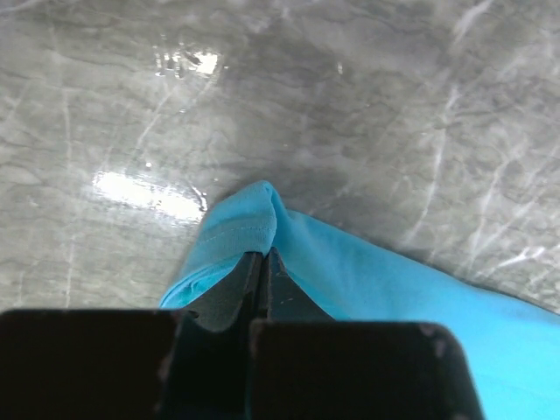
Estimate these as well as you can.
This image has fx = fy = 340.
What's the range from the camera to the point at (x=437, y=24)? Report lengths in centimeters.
14.6cm

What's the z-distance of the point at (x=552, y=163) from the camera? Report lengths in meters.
0.173m

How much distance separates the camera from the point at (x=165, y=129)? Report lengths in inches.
6.0in

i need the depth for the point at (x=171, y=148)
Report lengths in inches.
6.1in

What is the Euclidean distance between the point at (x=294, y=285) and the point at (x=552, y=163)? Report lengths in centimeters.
16.2cm

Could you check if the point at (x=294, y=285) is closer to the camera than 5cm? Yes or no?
no

